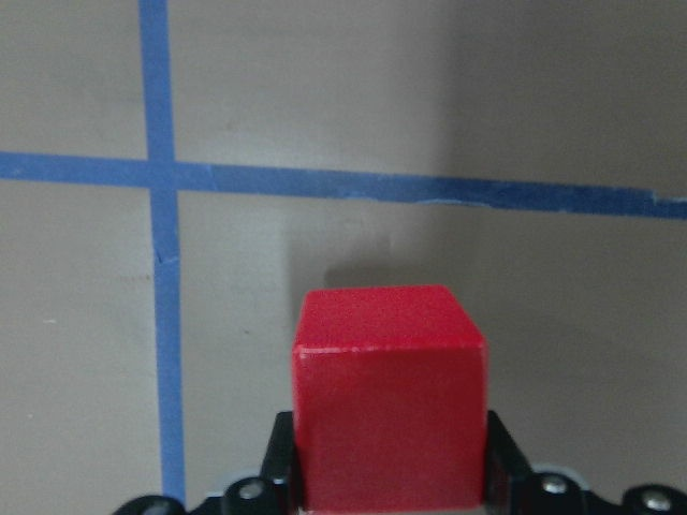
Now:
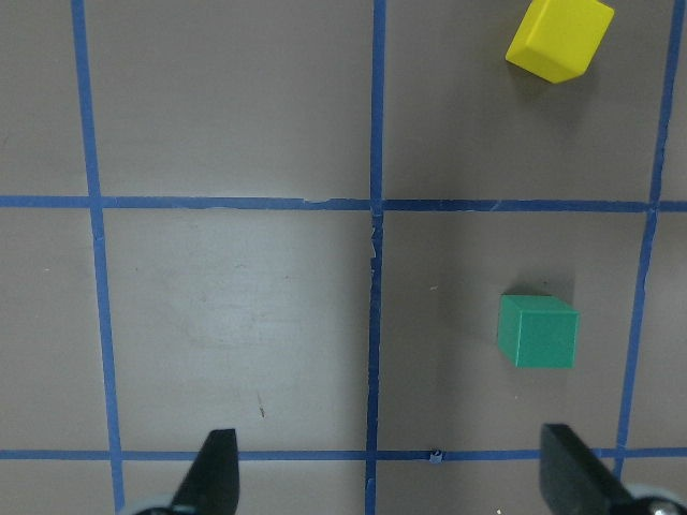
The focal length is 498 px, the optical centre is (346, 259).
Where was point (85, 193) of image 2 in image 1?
[142, 154]
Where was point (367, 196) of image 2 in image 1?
out of view
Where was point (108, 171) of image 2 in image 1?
[198, 104]
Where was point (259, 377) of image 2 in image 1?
out of view
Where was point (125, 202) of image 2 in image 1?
[230, 179]
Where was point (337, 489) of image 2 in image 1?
out of view
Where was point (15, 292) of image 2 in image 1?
out of view
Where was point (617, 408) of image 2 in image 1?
out of view
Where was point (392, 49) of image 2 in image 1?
out of view
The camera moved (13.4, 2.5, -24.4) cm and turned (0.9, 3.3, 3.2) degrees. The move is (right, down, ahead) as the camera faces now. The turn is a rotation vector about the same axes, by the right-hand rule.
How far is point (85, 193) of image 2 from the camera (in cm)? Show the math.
Same point in image 1: (142, 154)
Lens distortion: small
Corrected for the turn = (142, 154) rotated by (-0.9, -3.3, -3.2) degrees = (103, 172)
Parallax in y = 172 - 193 = -21 px
Pixels from centre = 172 - 259 = -87 px
Depth = (focal length * move down - pixels from centre * move ahead) / parallax = (498 * 2.5 - (-87) * (-24.4)) / (-21) = (1245 - 2122.8) / (-21) = -877.8 / (-21) = 41.8 cm
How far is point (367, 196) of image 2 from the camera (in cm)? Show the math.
Same point in image 1: out of view, so can't triangulate
Estimated depth: about 42.8 cm
